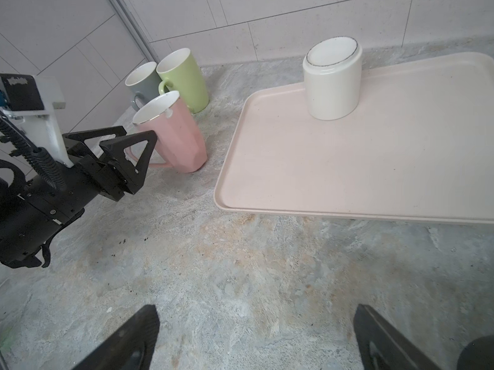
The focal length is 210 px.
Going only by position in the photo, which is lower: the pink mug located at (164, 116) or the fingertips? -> the fingertips
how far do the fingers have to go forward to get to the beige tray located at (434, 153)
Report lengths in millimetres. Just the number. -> 204
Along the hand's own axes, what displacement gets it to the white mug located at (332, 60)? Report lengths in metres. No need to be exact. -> right: 0.11, then up: 0.12, then forward: 0.30
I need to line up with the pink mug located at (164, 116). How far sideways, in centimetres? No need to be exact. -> left: 14
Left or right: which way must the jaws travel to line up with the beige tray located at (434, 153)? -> right
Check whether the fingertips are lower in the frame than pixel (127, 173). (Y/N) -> Y
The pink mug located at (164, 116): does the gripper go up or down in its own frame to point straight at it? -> up
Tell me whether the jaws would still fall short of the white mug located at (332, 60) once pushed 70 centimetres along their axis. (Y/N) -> N
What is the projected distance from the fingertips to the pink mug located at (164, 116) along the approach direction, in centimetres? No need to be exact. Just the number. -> 26
